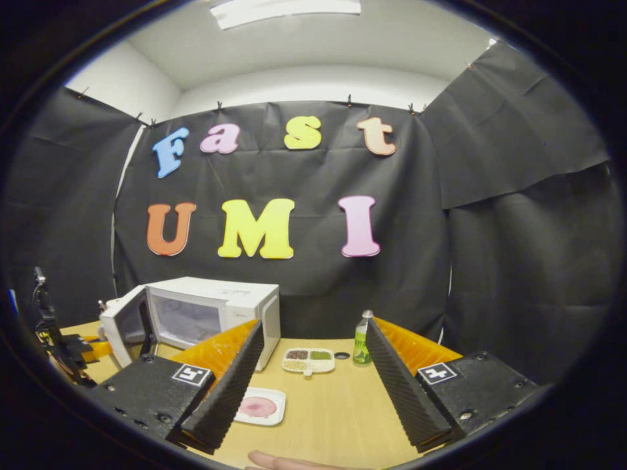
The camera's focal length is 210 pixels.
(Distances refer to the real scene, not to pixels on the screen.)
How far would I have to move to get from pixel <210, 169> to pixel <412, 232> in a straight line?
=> approx 99.1 centimetres
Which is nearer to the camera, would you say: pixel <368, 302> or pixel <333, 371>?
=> Going with pixel <333, 371>.
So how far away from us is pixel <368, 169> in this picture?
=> I'd estimate 87.9 centimetres.
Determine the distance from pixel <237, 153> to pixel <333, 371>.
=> Approximately 109.1 centimetres.
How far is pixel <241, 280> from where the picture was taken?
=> Roughly 82.2 centimetres from the viewpoint.
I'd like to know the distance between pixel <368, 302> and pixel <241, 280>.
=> The distance is about 53.2 centimetres.
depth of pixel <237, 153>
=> 91.7 centimetres, roughly.
